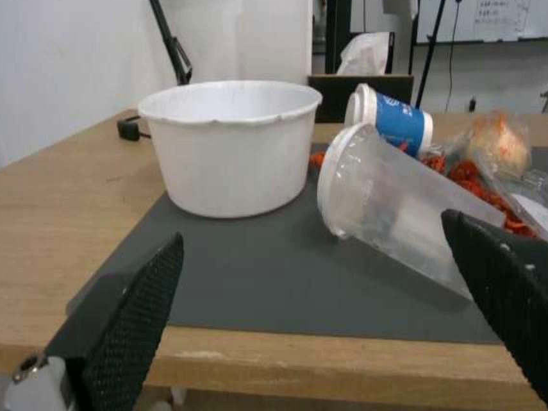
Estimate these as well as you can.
[request] the spot at pixel x=157, y=76 or the white round bowl @ x=234, y=144 nearer to camera
Answer in a sentence.
[reply] Of the two, the spot at pixel x=157, y=76 and the white round bowl @ x=234, y=144, the one nearest the camera is the white round bowl @ x=234, y=144.
[request] What's the front-to-back distance from the spot at pixel x=347, y=357 to the spot at pixel x=491, y=41, relative to the camera? Answer in a sentence.
[reply] In this image, the spot at pixel x=491, y=41 is behind the spot at pixel x=347, y=357 by roughly 205.5 centimeters.
